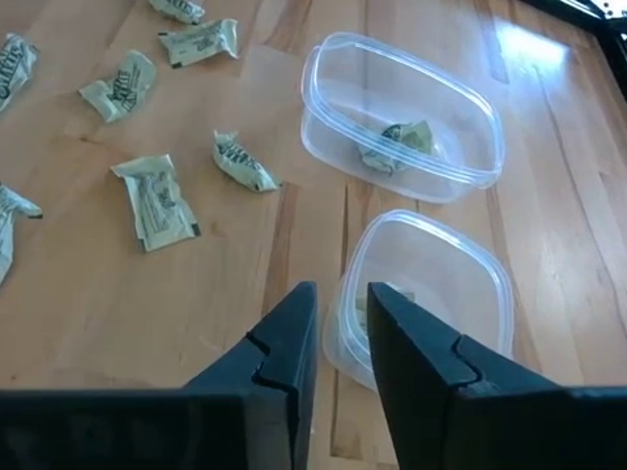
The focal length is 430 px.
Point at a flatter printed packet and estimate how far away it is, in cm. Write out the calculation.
Position in the image: (204, 39)
Edge pixels: (167, 48), (235, 37)
Size in pixels = sqrt((235 - 167)**2 + (48 - 37)**2) = 69 px
Physical size ~ 5.0 cm
Depth = focal length * physical size / size in pixels = 430 * 5.0 / 69 = 31.2 cm
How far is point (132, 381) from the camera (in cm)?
19.0
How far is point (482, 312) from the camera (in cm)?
22.5
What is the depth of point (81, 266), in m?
0.207
